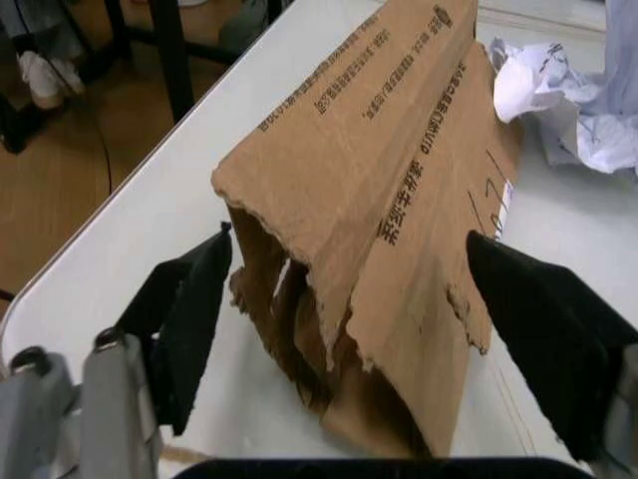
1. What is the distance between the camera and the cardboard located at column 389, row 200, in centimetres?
12.8 centimetres
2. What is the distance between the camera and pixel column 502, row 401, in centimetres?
14.0 centimetres
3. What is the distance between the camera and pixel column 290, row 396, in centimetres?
13.3 centimetres
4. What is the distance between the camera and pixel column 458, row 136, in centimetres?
17.0 centimetres
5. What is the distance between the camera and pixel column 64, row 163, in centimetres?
134.5 centimetres
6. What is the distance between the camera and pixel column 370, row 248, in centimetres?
11.6 centimetres
